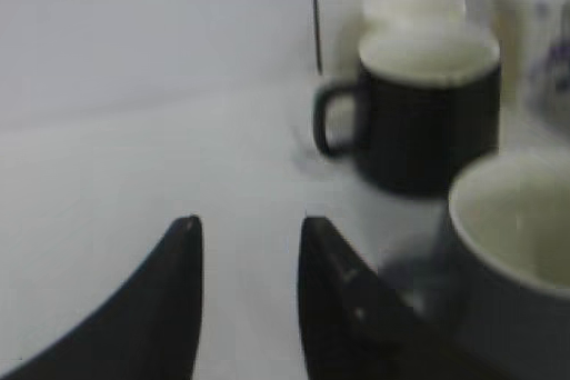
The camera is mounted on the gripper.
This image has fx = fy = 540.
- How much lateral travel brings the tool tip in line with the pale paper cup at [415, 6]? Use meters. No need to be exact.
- 0.13 meters to the right
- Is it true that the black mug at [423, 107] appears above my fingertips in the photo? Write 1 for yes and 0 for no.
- 1
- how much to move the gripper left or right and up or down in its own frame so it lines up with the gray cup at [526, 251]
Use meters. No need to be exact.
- 0.13 meters to the right; 0.07 meters down
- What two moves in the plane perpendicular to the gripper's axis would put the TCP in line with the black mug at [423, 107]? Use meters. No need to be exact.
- 0.10 meters to the right; 0.03 meters down
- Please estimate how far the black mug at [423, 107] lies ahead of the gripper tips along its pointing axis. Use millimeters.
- about 187 millimeters
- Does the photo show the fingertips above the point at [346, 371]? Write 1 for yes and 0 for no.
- 1
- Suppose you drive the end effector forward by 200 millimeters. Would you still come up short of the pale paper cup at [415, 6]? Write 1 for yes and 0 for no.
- 1
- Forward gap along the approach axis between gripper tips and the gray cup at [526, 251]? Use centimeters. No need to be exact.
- about 11 centimeters
